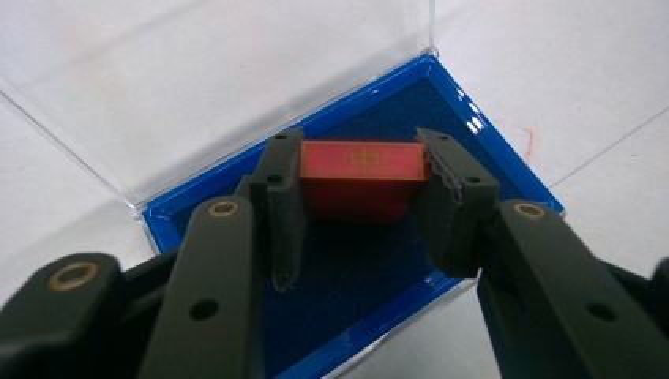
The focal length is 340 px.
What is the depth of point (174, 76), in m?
0.162
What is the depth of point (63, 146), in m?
0.150
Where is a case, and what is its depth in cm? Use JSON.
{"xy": [158, 87], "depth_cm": 16.0}
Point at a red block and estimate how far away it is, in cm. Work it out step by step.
Position in the image: (363, 177)
Endpoints: (301, 180), (424, 183)
Apparent size = √((424 − 301)² + (183 − 180)²) = 123 px
Real size ≈ 3.1 cm
Depth = focal length × real size ÷ apparent size = 340 × 3.1 ÷ 123 = 8.6 cm
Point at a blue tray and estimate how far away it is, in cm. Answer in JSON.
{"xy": [370, 280], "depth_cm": 11.9}
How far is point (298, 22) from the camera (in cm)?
17.2
